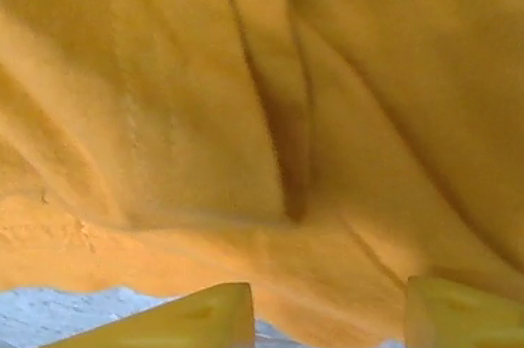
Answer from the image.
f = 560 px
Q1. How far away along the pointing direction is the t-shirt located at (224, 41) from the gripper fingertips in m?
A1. 0.025 m

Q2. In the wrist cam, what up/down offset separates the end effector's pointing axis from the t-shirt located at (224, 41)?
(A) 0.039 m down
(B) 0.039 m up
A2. (B) 0.039 m up

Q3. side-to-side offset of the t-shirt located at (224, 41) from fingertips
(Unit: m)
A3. 0.019 m to the left

